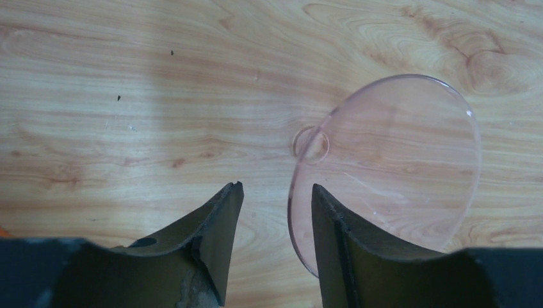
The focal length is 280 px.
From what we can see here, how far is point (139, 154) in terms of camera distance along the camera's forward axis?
18.6cm

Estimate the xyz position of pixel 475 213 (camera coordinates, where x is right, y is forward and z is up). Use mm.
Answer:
(231, 319, -67)

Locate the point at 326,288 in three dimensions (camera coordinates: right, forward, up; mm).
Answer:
(19, 104, -50)

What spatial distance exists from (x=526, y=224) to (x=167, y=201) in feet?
1.44

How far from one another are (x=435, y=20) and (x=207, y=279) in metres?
0.26

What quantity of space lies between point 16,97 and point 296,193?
19.4cm

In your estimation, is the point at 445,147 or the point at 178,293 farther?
the point at 445,147

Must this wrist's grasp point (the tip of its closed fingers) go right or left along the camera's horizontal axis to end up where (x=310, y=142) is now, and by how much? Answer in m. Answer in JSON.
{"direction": "right", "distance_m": 0.029}

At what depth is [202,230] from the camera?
3.28 inches

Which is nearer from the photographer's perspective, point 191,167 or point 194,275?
point 194,275

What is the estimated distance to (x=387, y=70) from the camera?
22.8 centimetres

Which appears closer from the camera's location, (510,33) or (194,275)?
(194,275)

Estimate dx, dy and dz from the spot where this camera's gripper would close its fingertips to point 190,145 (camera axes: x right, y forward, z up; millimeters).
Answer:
(-59, 45, 25)

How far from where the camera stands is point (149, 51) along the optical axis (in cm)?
17.1

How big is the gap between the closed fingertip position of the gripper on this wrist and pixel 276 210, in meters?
0.09

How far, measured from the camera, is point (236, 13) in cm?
18.0

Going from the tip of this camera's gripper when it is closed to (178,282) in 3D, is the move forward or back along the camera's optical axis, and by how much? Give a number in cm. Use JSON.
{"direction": "back", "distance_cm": 9.0}

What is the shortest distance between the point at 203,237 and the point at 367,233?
4.8 centimetres

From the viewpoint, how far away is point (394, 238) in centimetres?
8.1

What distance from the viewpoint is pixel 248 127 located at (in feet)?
0.67

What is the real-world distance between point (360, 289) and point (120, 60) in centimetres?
17.8

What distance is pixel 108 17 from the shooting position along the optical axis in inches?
6.26

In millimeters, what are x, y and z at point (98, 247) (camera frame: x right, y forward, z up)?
(-25, 39, -13)

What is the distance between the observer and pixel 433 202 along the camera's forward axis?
29.0 centimetres

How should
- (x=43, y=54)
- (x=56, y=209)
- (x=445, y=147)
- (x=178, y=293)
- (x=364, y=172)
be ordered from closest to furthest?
1. (x=178, y=293)
2. (x=43, y=54)
3. (x=56, y=209)
4. (x=364, y=172)
5. (x=445, y=147)

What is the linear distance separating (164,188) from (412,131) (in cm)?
21.8

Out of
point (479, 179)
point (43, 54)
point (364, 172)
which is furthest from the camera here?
point (479, 179)
